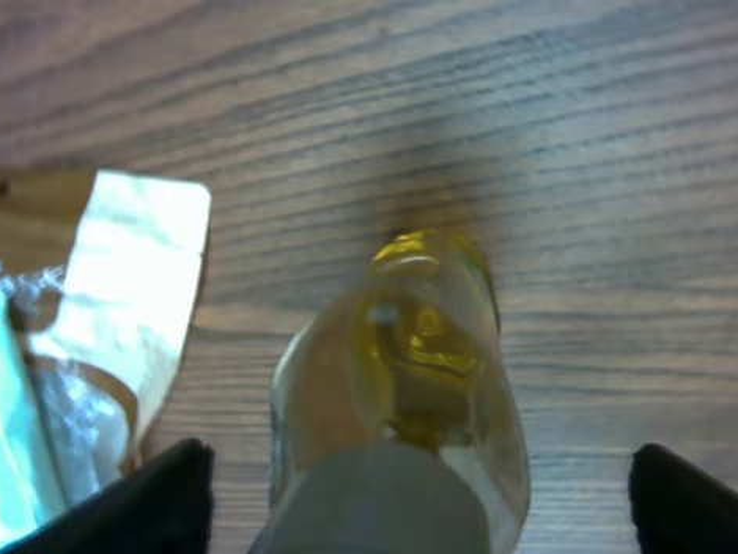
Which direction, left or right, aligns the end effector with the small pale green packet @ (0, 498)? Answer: Left, as far as I can tell.
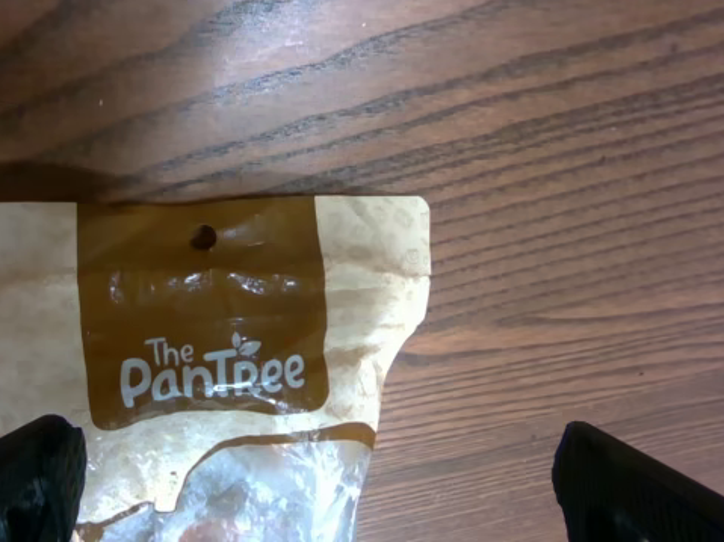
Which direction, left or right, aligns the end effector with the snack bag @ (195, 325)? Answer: Left, as far as I can tell.
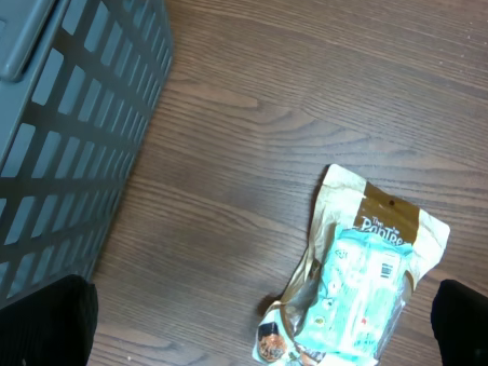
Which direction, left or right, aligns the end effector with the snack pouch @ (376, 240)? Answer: Right, as far as I can tell.
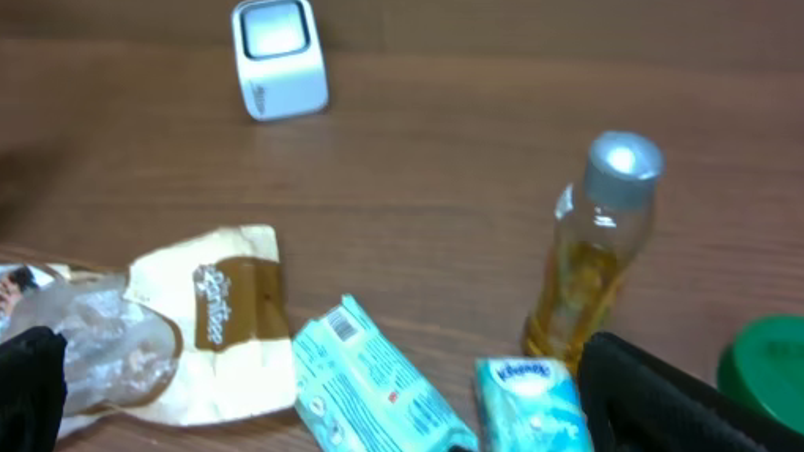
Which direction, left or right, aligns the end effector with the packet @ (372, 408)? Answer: Right, as far as I can tell.
